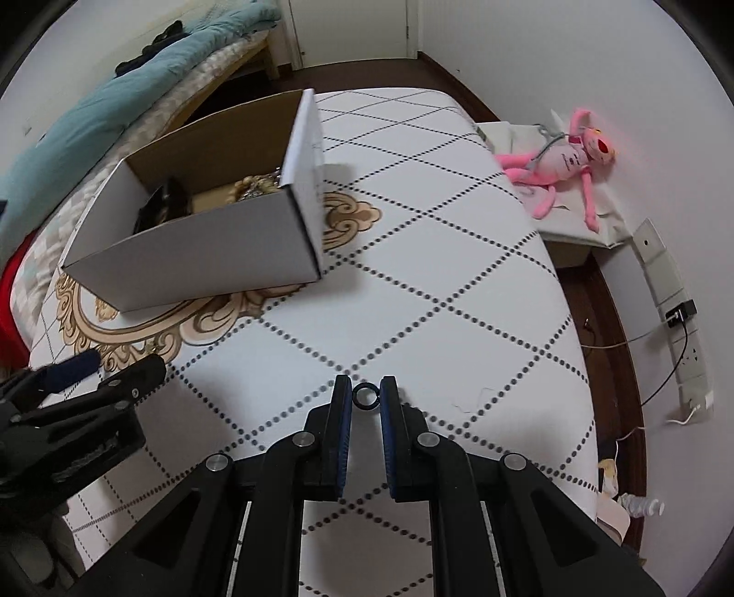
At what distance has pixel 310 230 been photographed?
126 mm

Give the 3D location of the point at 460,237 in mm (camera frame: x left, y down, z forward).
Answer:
(-60, -47, 168)

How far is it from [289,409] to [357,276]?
0.268 feet

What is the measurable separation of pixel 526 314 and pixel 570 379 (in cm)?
4.7

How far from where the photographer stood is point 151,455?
0.122m

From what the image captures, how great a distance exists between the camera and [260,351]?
0.477 ft

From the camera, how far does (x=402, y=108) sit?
248 millimetres

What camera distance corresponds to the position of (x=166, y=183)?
0.171 metres

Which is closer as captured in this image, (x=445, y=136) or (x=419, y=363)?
(x=419, y=363)

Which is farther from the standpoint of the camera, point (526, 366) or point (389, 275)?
point (389, 275)

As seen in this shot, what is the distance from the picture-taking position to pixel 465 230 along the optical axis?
0.561 ft

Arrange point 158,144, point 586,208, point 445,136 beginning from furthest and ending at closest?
point 586,208 > point 445,136 > point 158,144

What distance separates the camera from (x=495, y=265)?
0.517 ft

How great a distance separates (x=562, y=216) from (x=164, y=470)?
2.375 ft

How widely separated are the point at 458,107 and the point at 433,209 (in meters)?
0.199

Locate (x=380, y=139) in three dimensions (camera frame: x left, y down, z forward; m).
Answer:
(-0.014, -0.154, 0.220)

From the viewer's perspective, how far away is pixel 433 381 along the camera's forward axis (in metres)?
0.133
